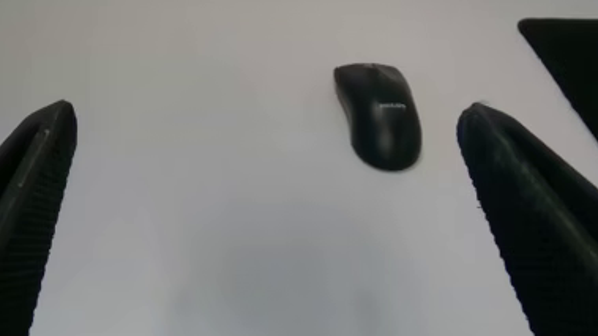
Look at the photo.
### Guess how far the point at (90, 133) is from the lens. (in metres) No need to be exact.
about 0.39m

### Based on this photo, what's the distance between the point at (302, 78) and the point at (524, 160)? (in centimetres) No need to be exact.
about 37cm

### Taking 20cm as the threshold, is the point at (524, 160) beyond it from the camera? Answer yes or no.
no

